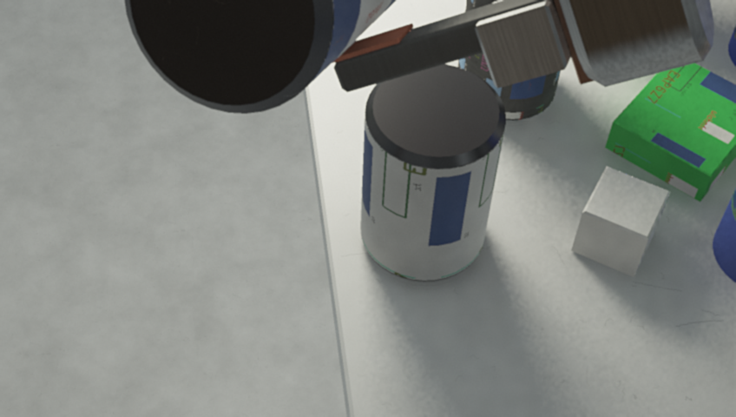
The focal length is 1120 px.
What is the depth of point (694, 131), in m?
0.690
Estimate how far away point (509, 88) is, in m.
0.696
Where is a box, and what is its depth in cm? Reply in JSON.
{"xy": [680, 129], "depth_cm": 69.1}
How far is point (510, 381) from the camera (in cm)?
61.0
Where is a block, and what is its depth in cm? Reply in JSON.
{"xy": [620, 221], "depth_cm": 62.9}
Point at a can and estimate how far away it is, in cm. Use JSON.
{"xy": [430, 171], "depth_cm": 56.5}
